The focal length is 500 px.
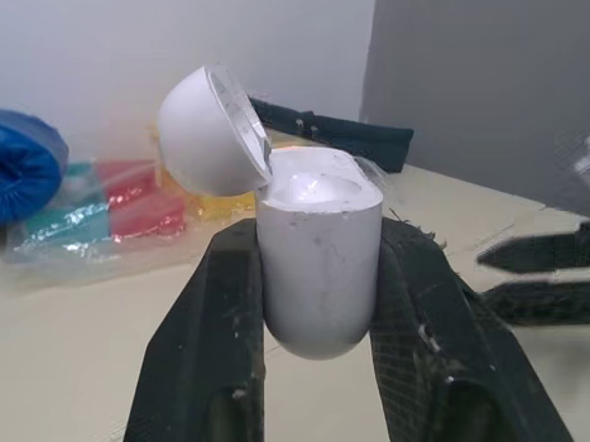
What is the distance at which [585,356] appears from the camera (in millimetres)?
317

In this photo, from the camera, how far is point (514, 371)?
0.06 m

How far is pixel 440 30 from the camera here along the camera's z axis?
821 mm

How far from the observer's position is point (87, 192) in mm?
458

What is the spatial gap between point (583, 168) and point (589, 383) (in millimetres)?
125

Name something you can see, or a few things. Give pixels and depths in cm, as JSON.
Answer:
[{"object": "earbud case", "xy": [315, 268], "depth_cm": 7.5}]

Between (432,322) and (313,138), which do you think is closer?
(432,322)

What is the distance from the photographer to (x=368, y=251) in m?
0.08

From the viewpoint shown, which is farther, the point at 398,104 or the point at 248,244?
the point at 398,104

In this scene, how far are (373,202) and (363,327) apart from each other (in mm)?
21

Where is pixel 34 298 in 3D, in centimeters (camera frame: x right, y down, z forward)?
(-18.2, 5.4, 33.8)

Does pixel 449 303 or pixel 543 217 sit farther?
pixel 543 217

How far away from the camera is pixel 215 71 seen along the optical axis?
76mm

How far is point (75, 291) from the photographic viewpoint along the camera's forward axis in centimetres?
35.1

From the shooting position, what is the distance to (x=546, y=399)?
0.06 metres

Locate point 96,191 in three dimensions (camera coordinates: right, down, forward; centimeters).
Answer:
(-19.0, -2.8, 46.2)

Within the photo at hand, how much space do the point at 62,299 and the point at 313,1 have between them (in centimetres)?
65.6

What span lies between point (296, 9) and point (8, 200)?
555 millimetres
